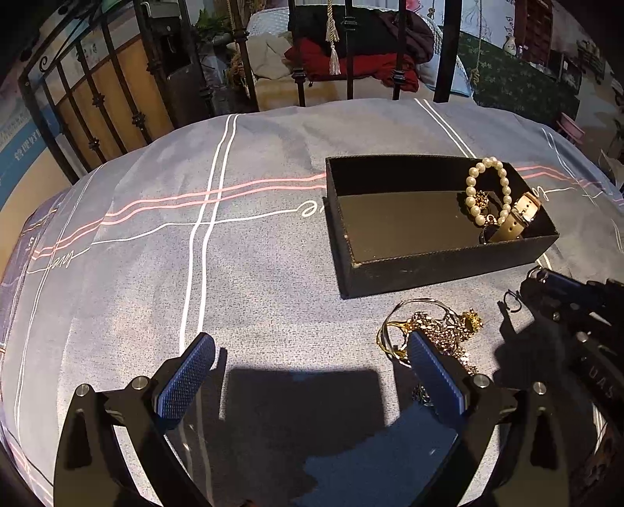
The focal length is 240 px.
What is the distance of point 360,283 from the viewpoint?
0.450 ft

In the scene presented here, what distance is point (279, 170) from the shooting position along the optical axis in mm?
222

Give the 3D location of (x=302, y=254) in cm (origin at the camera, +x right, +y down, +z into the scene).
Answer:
(-0.6, -0.6, 17.2)

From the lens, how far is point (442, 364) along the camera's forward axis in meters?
0.077

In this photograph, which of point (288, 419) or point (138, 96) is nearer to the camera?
point (288, 419)

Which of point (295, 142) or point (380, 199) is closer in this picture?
point (380, 199)

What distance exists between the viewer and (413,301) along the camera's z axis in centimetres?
14.8

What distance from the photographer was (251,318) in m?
0.145

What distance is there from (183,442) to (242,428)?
42 millimetres

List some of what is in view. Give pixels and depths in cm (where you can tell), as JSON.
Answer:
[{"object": "sheet", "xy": [272, 242], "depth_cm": 17.9}, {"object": "railing", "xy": [98, 100]}, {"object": "box", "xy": [448, 268], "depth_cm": 13.7}]

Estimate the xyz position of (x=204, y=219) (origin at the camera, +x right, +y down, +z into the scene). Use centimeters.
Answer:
(-9.4, -3.8, 19.3)

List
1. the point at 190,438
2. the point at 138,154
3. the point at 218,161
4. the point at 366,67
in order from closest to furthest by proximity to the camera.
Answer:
1. the point at 190,438
2. the point at 218,161
3. the point at 138,154
4. the point at 366,67

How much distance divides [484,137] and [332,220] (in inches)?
11.44

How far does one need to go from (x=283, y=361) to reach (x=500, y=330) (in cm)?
15.1

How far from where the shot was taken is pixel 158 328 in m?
0.139

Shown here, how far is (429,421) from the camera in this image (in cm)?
10.3

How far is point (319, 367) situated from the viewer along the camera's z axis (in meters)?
0.128

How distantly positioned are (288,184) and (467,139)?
0.860 ft
